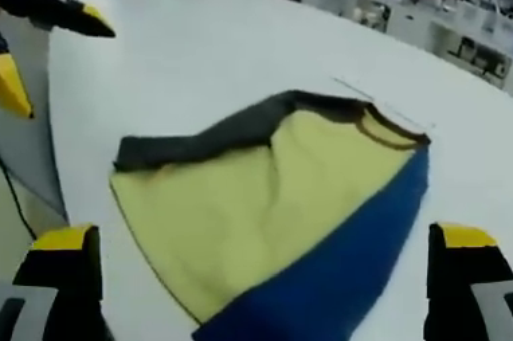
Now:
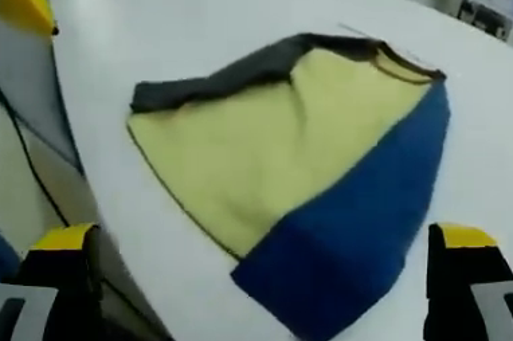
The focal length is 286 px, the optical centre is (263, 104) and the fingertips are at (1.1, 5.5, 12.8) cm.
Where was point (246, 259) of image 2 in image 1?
[206, 324]
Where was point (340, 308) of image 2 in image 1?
out of view
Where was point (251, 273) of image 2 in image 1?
[210, 337]
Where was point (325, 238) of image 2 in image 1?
[280, 317]
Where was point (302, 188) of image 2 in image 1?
[266, 264]
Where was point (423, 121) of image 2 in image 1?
[398, 194]
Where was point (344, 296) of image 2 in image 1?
out of view
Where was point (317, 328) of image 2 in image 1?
out of view
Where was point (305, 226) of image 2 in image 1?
[262, 304]
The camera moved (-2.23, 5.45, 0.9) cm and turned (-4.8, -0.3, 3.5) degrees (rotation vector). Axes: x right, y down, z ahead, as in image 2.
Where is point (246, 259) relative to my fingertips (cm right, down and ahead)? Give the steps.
In image 1: (206, 324)
Lens distortion: too large to triangulate
Depth ≈ 18.2 cm
Right of the camera ≈ -1.3 cm
Down from the camera ≈ 11.1 cm
Offset = (right, down, depth) − fingertips = (-1.3, 11.1, 18.2) − (1.1, 5.5, 12.8) = (-2.4, 5.6, 5.4) cm
Between the fingers? no
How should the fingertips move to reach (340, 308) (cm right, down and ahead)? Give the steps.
In image 1: out of view, so can't triangulate
Depth ≈ 14.2 cm
Right of the camera ≈ 4.8 cm
Down from the camera ≈ 12.9 cm
Offset = (right, down, depth) − fingertips = (4.8, 12.9, 14.2) − (1.1, 5.5, 12.8) = (3.7, 7.4, 1.4) cm
Between the fingers? no
